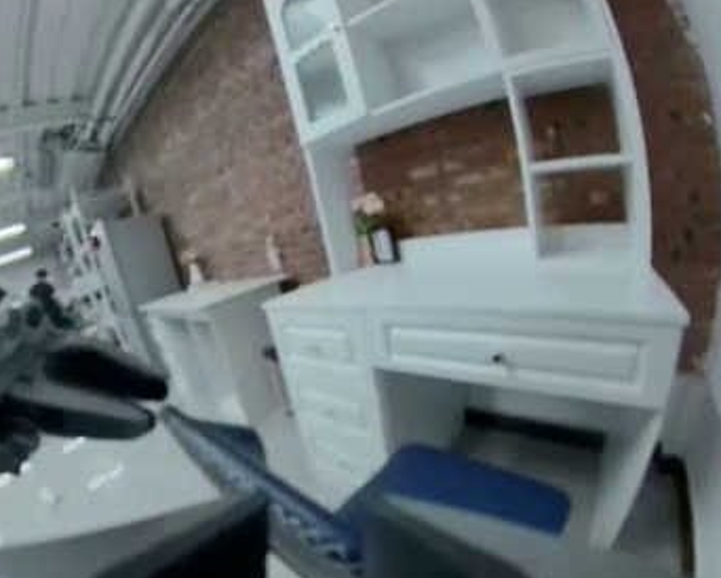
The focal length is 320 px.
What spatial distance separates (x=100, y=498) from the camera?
0.983m

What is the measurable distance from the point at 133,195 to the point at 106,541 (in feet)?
12.440

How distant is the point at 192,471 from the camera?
1.186 meters

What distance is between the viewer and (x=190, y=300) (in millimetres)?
1708

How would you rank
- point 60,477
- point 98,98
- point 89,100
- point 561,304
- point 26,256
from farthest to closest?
point 26,256 → point 89,100 → point 98,98 → point 60,477 → point 561,304

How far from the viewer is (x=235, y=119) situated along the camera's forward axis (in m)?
1.756

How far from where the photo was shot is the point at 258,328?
162.2 cm

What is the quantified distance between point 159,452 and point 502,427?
5.732 ft

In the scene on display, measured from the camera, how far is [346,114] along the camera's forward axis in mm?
1006

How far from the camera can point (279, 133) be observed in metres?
1.607

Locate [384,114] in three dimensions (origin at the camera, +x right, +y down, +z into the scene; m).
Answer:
(0.089, -0.567, 1.001)

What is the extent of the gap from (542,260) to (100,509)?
1981 mm

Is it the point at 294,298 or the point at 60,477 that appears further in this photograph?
the point at 60,477

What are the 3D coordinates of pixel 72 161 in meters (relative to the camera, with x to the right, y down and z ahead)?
(-3.253, -1.657, 2.744)

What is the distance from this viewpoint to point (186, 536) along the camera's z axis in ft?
0.185

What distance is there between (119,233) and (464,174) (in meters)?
2.702

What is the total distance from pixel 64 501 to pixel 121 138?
3.518 meters

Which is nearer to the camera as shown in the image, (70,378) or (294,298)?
(70,378)

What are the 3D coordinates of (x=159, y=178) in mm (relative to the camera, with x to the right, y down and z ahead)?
(-1769, -1067, 2484)

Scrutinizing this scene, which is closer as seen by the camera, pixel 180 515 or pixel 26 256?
pixel 180 515

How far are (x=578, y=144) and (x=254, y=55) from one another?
1.629m

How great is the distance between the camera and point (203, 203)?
85.81 inches

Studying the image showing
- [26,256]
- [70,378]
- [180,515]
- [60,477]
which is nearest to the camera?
[180,515]
